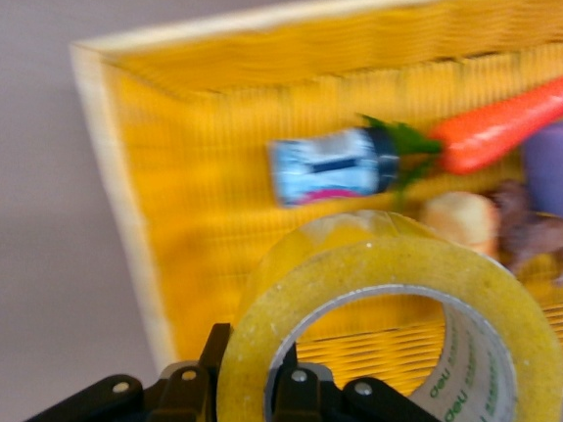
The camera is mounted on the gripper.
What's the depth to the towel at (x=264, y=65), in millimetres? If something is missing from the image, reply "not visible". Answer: not visible
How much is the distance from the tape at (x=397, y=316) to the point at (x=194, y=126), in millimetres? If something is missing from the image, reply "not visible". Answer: 209
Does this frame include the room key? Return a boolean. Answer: false
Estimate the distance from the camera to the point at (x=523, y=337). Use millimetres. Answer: 114
